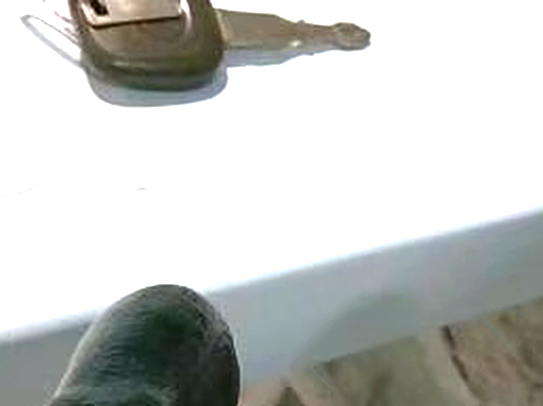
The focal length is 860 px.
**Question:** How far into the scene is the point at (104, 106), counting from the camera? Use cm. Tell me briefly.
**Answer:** The distance from the camera to the point at (104, 106) is 20cm.

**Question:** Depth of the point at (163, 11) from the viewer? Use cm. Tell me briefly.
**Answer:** Looking through the camera, the point at (163, 11) is about 20cm away.

